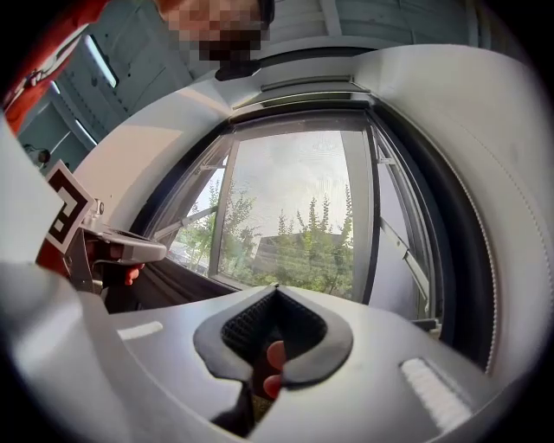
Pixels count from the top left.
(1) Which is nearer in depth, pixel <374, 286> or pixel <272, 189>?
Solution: In the depth comparison of pixel <374, 286> and pixel <272, 189>, the closer one is pixel <374, 286>.
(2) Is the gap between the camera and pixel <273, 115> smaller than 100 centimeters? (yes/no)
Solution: Yes
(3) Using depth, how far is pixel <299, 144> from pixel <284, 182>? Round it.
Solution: The distance of pixel <299, 144> from pixel <284, 182> is about 21 centimeters.
